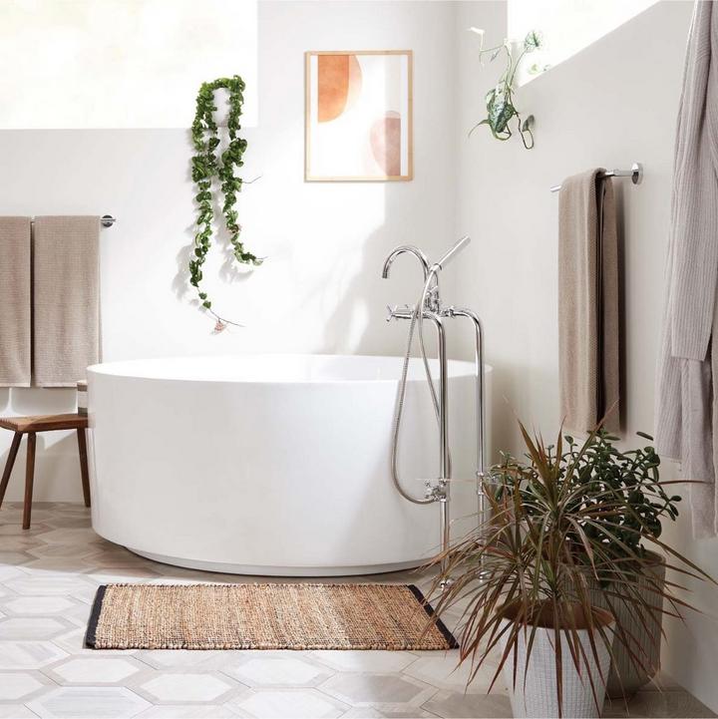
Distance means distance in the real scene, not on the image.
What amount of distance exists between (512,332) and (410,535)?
2.95 feet

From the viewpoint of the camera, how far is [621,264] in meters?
2.48

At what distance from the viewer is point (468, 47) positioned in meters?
4.04

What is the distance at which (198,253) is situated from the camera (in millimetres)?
4156

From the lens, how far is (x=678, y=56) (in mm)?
2137

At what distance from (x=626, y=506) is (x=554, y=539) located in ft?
0.51

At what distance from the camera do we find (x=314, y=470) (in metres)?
2.89

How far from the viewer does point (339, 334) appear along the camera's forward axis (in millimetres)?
4301

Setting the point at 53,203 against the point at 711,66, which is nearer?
the point at 711,66

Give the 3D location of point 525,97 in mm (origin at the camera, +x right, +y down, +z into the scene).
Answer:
(579, -914, 3277)

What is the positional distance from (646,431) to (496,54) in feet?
6.02

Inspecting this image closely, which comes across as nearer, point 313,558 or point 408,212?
point 313,558

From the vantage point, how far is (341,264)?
14.1 ft

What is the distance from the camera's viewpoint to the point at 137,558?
10.5ft

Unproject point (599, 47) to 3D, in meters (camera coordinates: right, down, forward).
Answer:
(0.67, -0.87, 2.63)

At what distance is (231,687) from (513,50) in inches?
93.9

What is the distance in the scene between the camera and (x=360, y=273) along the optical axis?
169 inches

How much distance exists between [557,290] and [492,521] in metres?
1.23

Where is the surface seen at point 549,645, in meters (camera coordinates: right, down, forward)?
(0.37, 0.55, 1.80)

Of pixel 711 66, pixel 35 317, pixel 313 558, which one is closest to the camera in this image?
pixel 711 66

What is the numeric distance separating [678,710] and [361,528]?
1.16 metres

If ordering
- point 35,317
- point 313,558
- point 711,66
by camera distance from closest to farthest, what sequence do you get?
1. point 711,66
2. point 313,558
3. point 35,317

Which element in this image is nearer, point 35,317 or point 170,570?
point 170,570
